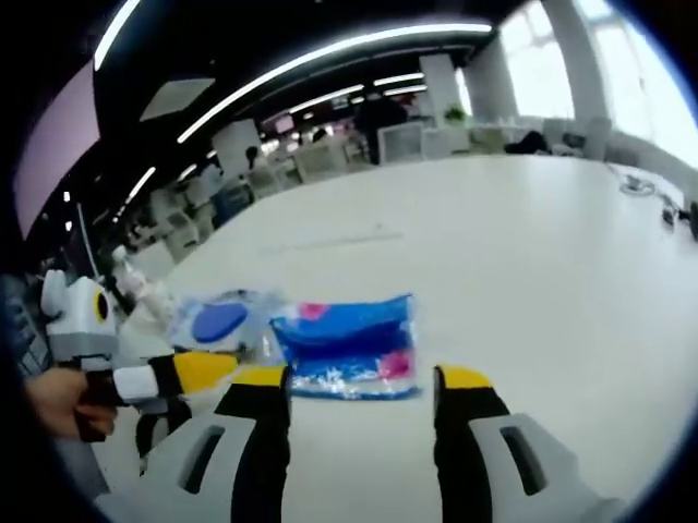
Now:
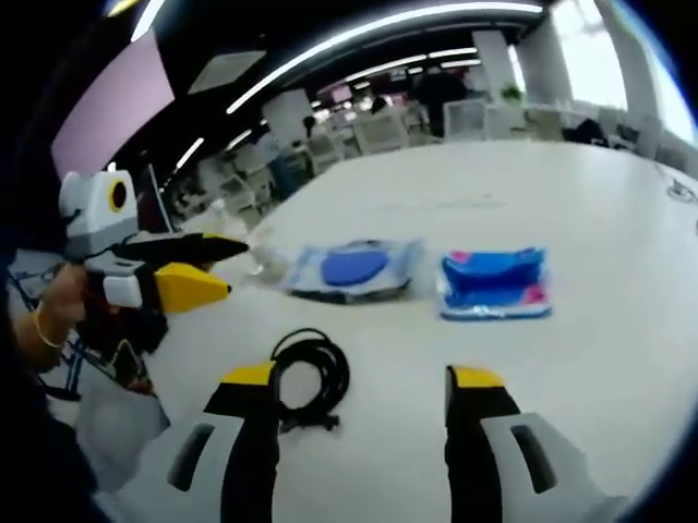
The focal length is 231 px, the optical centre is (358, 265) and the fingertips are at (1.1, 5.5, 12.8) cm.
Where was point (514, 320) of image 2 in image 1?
[369, 402]
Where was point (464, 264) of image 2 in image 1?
[312, 322]
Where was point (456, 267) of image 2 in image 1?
[288, 332]
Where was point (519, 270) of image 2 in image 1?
[376, 331]
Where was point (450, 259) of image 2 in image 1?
[290, 319]
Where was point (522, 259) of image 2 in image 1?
[383, 315]
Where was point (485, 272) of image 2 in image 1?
[328, 337]
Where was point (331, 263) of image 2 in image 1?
[201, 316]
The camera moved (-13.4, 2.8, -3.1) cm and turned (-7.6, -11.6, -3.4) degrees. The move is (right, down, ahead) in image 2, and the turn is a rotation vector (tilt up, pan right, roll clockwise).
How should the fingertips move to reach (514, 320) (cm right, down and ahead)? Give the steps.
Match in image 1: (369, 402)
Lens distortion: too large to triangulate
Depth by eye ≈ 19.8 cm
Right of the camera ≈ 16.3 cm
Down from the camera ≈ 5.8 cm
From the fingertips = (right, down, depth) - fingertips = (16.3, 5.8, 19.8) - (1.1, 5.5, 12.8) = (15.2, 0.3, 7.0) cm
Is that point where the fingertips would close? no
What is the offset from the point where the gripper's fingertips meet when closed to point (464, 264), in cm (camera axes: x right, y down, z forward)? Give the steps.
Match in image 1: (312, 322)
Lens distortion: too large to triangulate
Depth by eye ≈ 28.0 cm
Right of the camera ≈ 13.7 cm
Down from the camera ≈ -0.2 cm
From the fingertips = (right, down, depth) - fingertips = (13.7, -0.2, 28.0) - (1.1, 5.5, 12.8) = (12.6, -5.7, 15.2) cm
Is that point where the fingertips would close? no
